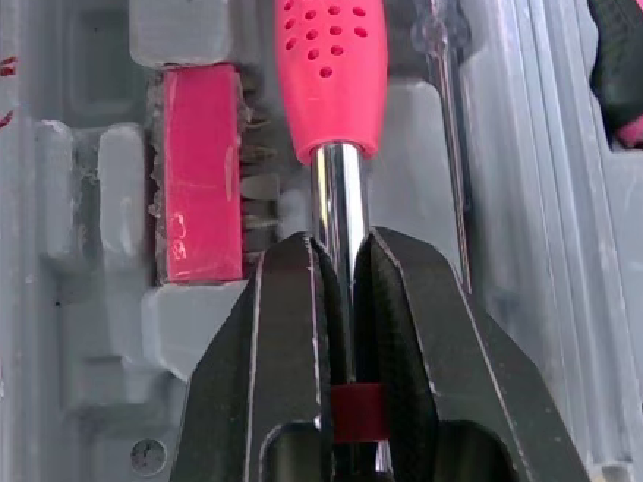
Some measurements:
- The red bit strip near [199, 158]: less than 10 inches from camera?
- Yep
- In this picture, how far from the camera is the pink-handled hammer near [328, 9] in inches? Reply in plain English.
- The estimated depth of the pink-handled hammer near [328, 9] from the camera is 4.4 inches.
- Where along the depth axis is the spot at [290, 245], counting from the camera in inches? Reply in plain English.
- Looking through the camera, the spot at [290, 245] is about 3.6 inches away.
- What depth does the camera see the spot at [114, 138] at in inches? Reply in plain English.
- Relative to the camera, the spot at [114, 138] sits at a depth of 4.6 inches.
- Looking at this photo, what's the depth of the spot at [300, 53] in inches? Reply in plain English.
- The spot at [300, 53] appears at a camera distance of 4.4 inches.
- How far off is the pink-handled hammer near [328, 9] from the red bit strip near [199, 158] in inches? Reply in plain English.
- The distance of the red bit strip near [199, 158] from the pink-handled hammer near [328, 9] is about 1.5 inches.
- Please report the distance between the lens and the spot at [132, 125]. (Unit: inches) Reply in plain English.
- The image puts the spot at [132, 125] at a depth of 4.6 inches.
